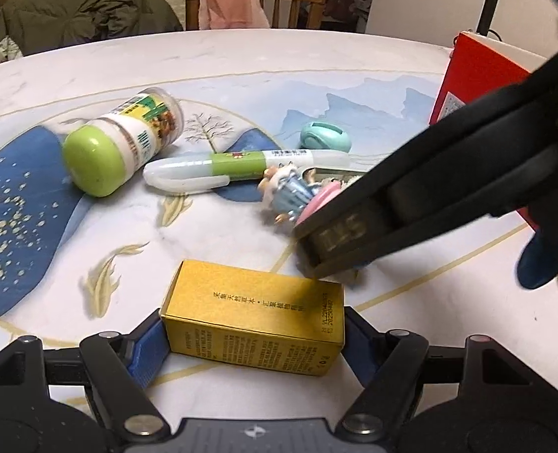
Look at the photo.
Identify whichever of pixel <282, 74> and pixel <294, 409> lies farther from the camera. Tell me briefly. -> Pixel <282, 74> is the more distant one.
Identify whichever of pixel <189, 15> and pixel <155, 130> lies farther from the camera. Tell me briefly. -> Pixel <189, 15> is the more distant one.
Identify whichever of pixel <20, 112> and pixel <199, 80> lies farther from the camera. Tell me briefly. -> Pixel <199, 80> is the more distant one.
Checking: how far is pixel <31, 78> from my camera right now? Tell me briefly. -> Close to 336mm.
Kindly provide the distance between pixel <294, 409> and pixel <155, 130>. Tell me briefly. -> Around 180mm.
What is the true 3D distance from pixel <31, 78> to pixel <189, 15>? Tell me briefly. -> About 718mm, straight-line.
How much distance lies between pixel <282, 74> and pixel <199, 80>, point to point? Tell me briefly. -> Estimated: 96mm.
